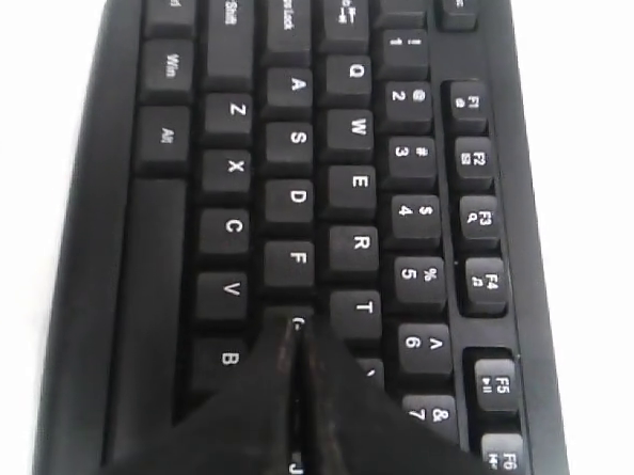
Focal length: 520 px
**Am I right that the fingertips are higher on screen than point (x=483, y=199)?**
No.

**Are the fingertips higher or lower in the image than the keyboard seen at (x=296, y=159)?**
Lower.

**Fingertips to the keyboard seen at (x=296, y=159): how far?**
~7.0 centimeters.

